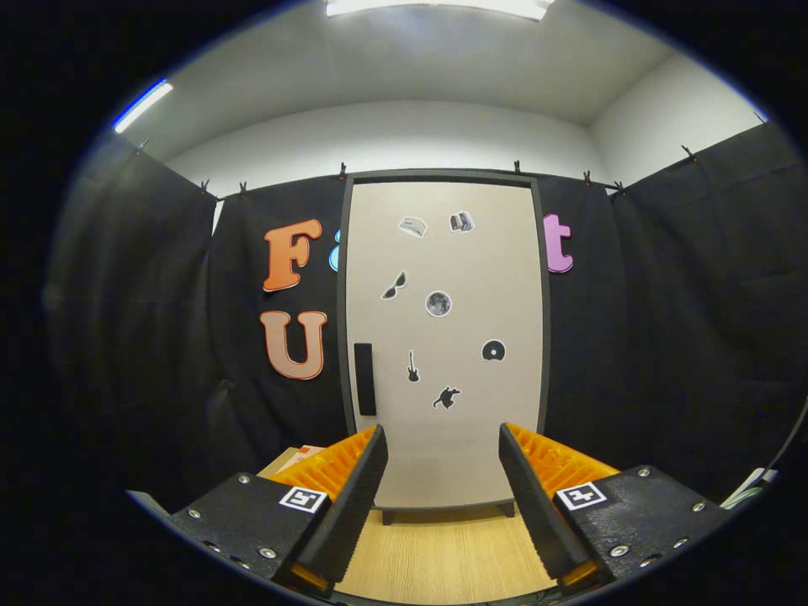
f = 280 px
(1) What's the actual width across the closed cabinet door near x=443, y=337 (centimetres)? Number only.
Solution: 40.8
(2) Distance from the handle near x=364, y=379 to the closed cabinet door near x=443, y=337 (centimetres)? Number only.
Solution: 17.1
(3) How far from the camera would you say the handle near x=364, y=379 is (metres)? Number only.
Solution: 0.470
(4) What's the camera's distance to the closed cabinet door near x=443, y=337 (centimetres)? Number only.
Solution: 51.1
